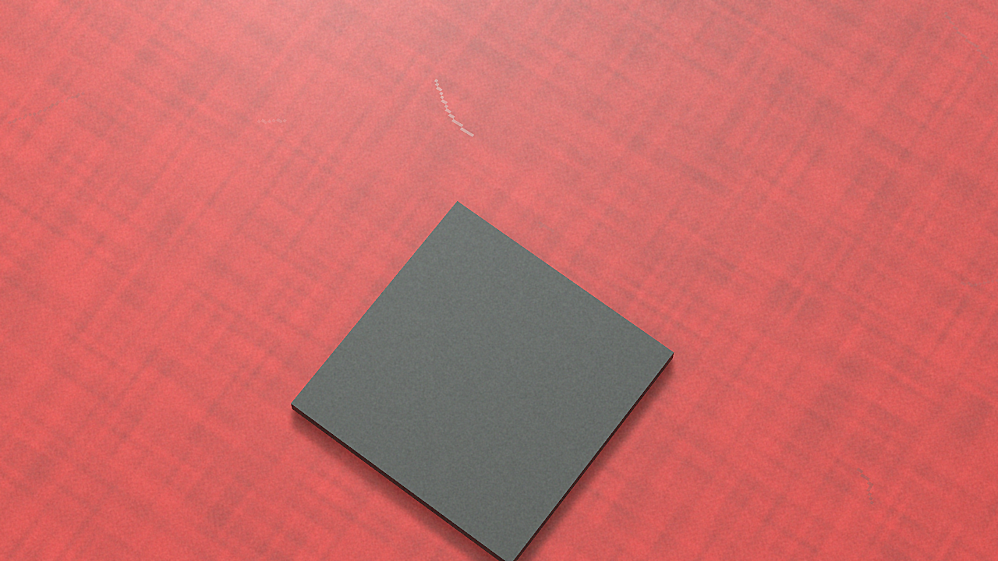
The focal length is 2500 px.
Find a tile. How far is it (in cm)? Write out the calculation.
Pixel: (483, 382)
Edge pixels: (376, 300), (592, 462)
Span in the image = √((592 - 376)² + (462 - 300)²) = 270 px
Real span ≈ 5.7 cm
Distance = focal length · real span / span in the image = 2500 · 5.7 / 270 = 52.8 cm
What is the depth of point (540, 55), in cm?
55.2
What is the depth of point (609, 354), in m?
0.523
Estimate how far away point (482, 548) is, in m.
0.512
